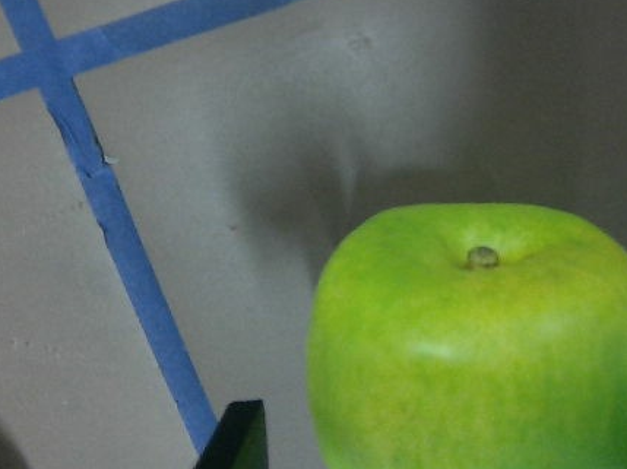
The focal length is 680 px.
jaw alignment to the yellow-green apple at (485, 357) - right by 0.1 cm; up by 2.7 cm
